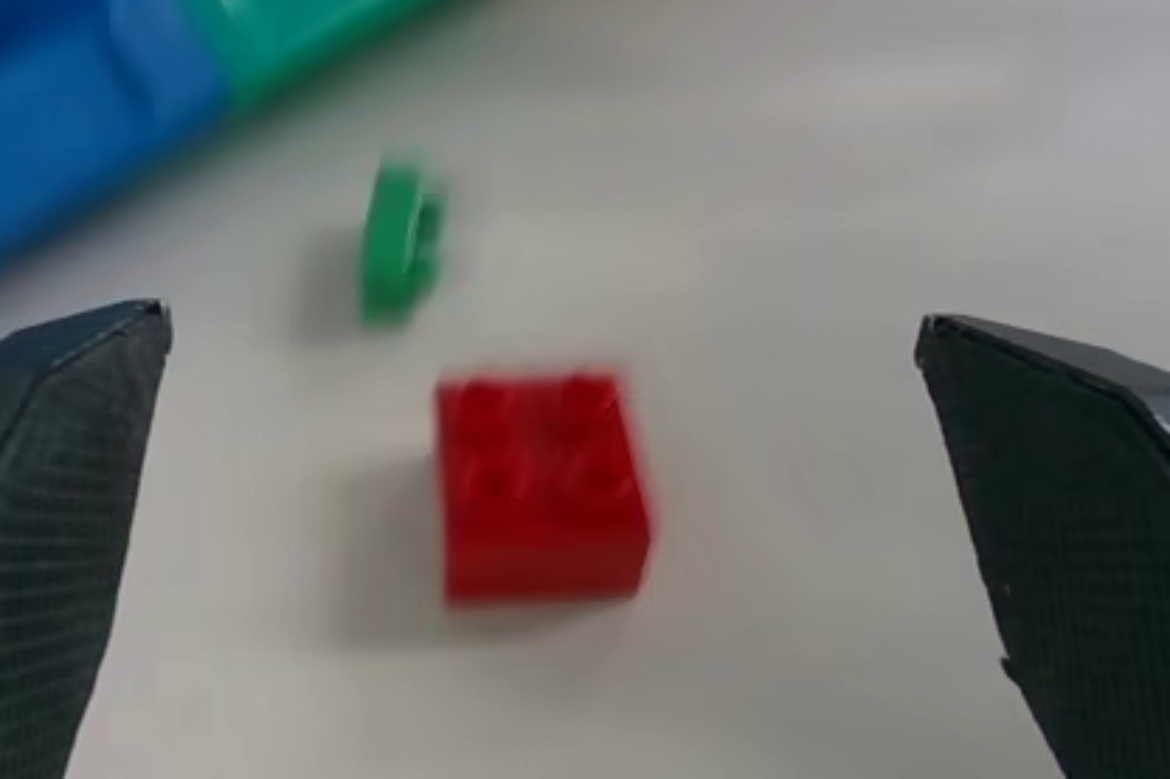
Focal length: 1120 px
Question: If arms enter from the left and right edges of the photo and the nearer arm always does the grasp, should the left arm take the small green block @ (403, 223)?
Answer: yes

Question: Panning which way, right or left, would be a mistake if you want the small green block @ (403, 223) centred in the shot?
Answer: right

